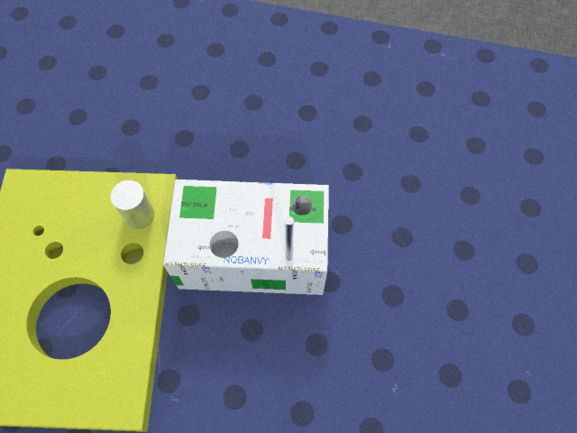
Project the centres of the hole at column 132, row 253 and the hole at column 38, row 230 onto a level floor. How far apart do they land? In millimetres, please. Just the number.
62
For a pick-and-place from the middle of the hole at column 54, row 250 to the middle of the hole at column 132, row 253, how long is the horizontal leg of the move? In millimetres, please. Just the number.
48
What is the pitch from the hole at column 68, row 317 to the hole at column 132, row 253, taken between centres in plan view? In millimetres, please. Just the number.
51
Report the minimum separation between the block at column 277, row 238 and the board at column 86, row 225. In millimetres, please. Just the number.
8
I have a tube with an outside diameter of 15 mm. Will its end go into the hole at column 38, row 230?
nope
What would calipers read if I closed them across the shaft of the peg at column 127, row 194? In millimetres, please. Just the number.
19
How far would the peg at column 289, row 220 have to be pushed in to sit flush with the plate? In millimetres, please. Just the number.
51
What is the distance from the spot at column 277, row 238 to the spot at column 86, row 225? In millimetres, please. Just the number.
127
